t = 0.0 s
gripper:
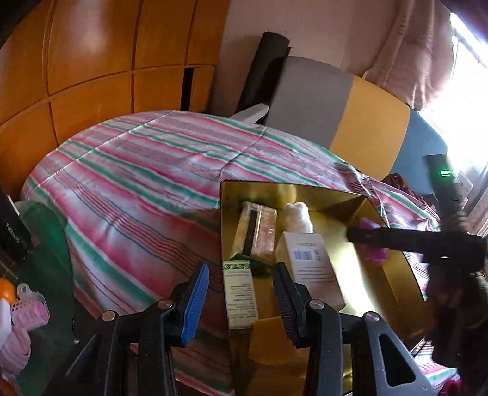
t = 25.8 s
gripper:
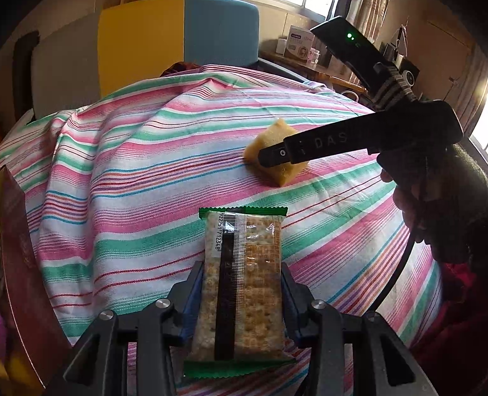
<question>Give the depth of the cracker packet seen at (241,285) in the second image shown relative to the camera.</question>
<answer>0.095 m</answer>
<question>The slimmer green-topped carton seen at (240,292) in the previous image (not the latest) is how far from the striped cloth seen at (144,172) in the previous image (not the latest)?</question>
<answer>0.285 m</answer>
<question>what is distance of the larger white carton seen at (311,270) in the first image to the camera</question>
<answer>0.174 m</answer>
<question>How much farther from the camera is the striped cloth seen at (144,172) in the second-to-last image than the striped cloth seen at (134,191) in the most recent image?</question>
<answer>0.182 m</answer>
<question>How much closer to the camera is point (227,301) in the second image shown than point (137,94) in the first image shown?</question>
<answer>0.587 m</answer>
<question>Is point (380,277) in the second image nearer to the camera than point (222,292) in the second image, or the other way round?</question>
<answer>Point (222,292) in the second image</answer>
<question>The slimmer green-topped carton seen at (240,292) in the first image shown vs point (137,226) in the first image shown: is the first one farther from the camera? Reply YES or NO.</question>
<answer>NO</answer>
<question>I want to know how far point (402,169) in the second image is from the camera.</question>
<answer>0.098 m</answer>
